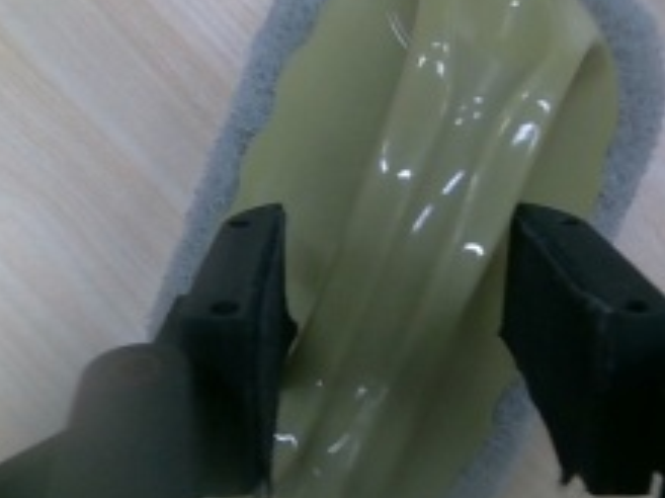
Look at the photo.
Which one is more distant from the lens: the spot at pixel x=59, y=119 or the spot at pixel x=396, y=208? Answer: Looks like the spot at pixel x=59, y=119.
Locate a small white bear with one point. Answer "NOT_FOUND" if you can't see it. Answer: NOT_FOUND
